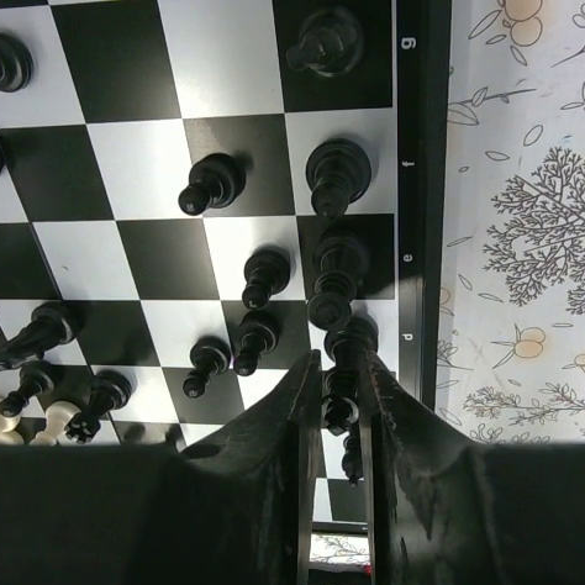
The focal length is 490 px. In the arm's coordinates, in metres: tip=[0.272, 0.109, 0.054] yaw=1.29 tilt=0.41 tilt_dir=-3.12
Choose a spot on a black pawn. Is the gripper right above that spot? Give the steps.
Black pawn: pixel (268, 268)
Spot straight below the gripper: (346, 328)
Error right in the image ≈ -0.025 m
Error up in the image ≈ 0.023 m
Image right, in the arm's axes = (cos(yaw), sin(yaw)) = (cos(1.29), sin(1.29)) = (0.277, 0.961)
Image up, in the arm's axes = (-sin(yaw), cos(yaw)) = (-0.961, 0.277)
Move = error right × image right + error up × image up = -0.025 × (0.277, 0.961) + 0.023 × (-0.961, 0.277) = (-0.029, -0.018) m
New position = tip + move = (0.272, 0.109) + (-0.029, -0.018) = (0.243, 0.091) m
Distance to move = √((-0.029)² + (-0.018)²) = 0.034 m
Lined up (within 0.02 m)? 0.034 ≥ 0.02, so no
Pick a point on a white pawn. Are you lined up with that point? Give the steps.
White pawn: pixel (59, 412)
Spot straight below the gripper: (346, 328)
Error right in the image ≈ -0.126 m
Error up in the image ≈ -0.051 m
Image right, in the arm's axes = (cos(yaw), sin(yaw)) = (cos(1.29), sin(1.29)) = (0.277, 0.961)
Image up, in the arm's axes = (-sin(yaw), cos(yaw)) = (-0.961, 0.277)
Move = error right × image right + error up × image up = -0.126 × (0.277, 0.961) + (-0.051) × (-0.961, 0.277) = (0.014, -0.135) m
New position = tip + move = (0.272, 0.109) + (0.014, -0.135) = (0.286, -0.026) m
Distance to move = √(0.014² + (-0.135)²) = 0.136 m
Lined up (within 0.02 m)? 0.136 ≥ 0.02, so no
